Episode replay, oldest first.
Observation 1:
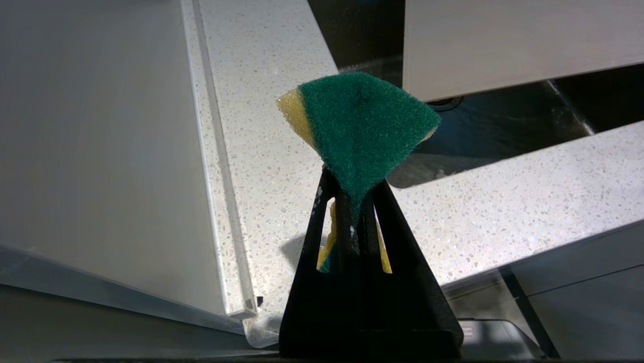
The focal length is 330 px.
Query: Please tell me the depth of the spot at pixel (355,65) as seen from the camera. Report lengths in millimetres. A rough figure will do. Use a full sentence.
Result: The depth of the spot at pixel (355,65) is 708 mm.
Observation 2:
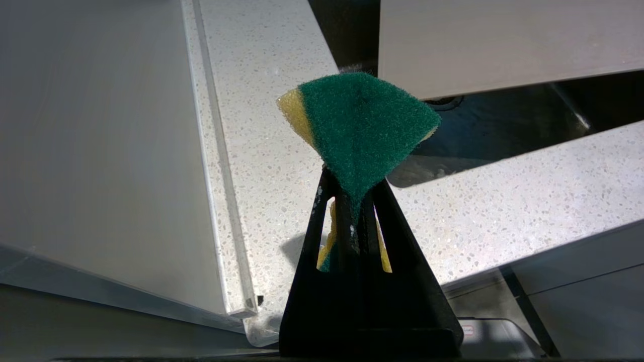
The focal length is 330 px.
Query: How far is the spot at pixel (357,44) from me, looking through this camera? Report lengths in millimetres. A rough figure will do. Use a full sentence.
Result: The spot at pixel (357,44) is at a depth of 657 mm.
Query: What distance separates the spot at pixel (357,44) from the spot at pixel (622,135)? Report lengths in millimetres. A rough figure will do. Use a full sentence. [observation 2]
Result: In the real scene, the spot at pixel (357,44) and the spot at pixel (622,135) are separated by 461 mm, point to point.
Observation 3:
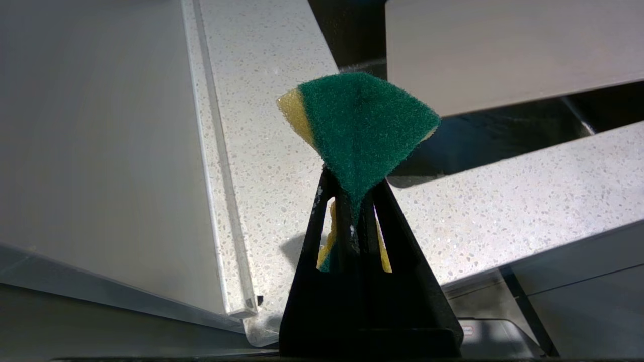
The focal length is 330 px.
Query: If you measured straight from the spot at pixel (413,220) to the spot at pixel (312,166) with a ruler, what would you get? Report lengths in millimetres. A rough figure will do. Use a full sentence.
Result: The estimated distance from the spot at pixel (312,166) to the spot at pixel (413,220) is 119 mm.
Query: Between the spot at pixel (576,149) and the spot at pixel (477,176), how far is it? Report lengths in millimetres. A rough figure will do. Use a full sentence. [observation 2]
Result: The direct distance between the spot at pixel (477,176) and the spot at pixel (576,149) works out to 116 mm.
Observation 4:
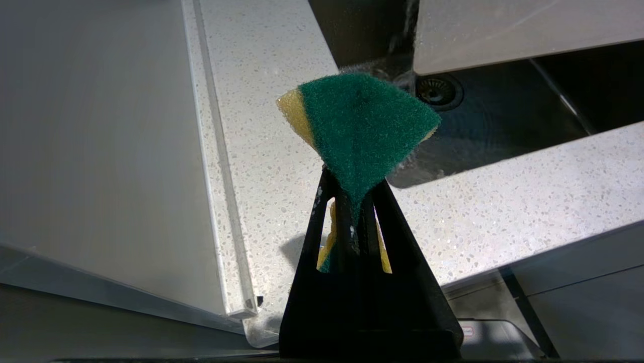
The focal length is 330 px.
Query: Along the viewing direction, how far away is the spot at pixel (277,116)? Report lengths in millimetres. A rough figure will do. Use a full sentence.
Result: The scene depth at the spot at pixel (277,116) is 381 mm.
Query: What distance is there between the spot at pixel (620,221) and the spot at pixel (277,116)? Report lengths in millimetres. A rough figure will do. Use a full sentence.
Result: The distance separating the spot at pixel (620,221) and the spot at pixel (277,116) is roughly 363 mm.
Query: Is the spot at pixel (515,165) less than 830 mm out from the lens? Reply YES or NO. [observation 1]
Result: YES.
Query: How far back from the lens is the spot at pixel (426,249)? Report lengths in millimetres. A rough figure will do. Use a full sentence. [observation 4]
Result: Along the camera's viewing axis, the spot at pixel (426,249) is 298 mm out.
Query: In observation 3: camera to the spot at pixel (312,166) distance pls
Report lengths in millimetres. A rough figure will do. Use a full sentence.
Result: In camera coordinates, the spot at pixel (312,166) has a depth of 355 mm.
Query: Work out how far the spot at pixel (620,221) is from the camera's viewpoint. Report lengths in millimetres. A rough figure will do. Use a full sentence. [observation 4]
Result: The spot at pixel (620,221) appears at a camera distance of 309 mm.
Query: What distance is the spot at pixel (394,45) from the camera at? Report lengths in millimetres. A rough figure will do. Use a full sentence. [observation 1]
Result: From where the picture was taken, the spot at pixel (394,45) is about 697 mm away.
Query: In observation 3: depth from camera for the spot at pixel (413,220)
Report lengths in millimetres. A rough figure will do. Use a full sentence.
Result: From where the picture was taken, the spot at pixel (413,220) is about 312 mm away.
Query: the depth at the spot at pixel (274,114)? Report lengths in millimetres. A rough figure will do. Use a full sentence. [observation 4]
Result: The picture puts the spot at pixel (274,114) at a depth of 385 mm.
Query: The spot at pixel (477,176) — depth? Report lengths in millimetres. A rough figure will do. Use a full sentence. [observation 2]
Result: In camera coordinates, the spot at pixel (477,176) has a depth of 335 mm.
